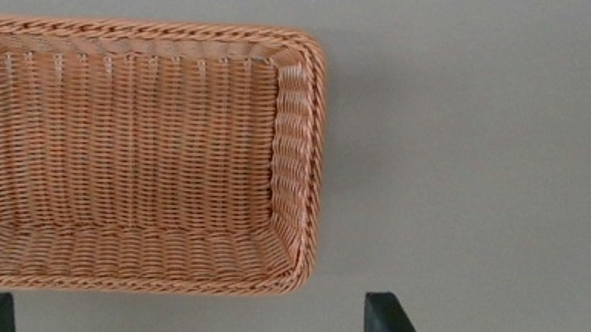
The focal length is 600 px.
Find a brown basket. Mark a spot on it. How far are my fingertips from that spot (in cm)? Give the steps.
Where the fingertips would meet: at (191, 305), depth ~ 16.4 cm
Brown basket: at (98, 155), depth ~ 56.3 cm
Forward = object depth - fingertip depth = 56.3 - 16.4 = 39.9 cm
Right of the fingertips ~ -11.3 cm
Down from the fingertips ~ 0.8 cm
Total distance = sqrt(forward**2 + right**2 + down**2) = sqrt(39.9**2 + (-11.3)**2 + 0.8**2) = 41.5 cm
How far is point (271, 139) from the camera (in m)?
0.563
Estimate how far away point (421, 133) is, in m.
0.568
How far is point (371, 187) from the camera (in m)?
0.578
